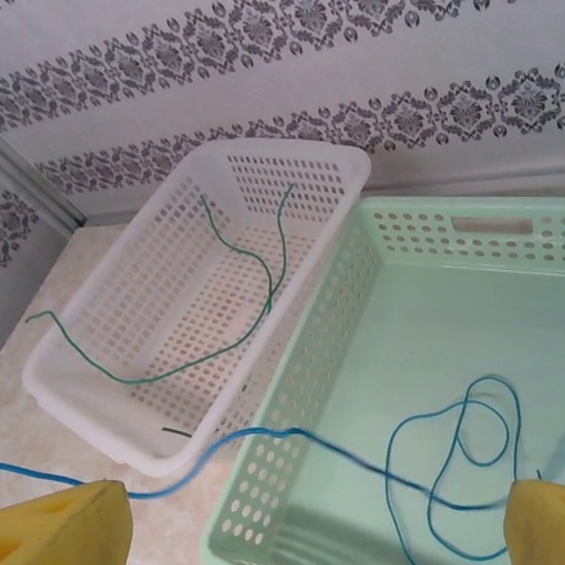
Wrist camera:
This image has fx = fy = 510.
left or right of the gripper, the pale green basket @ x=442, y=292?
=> right
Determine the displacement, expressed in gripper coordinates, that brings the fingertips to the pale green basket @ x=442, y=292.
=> 12.1 cm to the right, 11.9 cm down, 37.4 cm forward
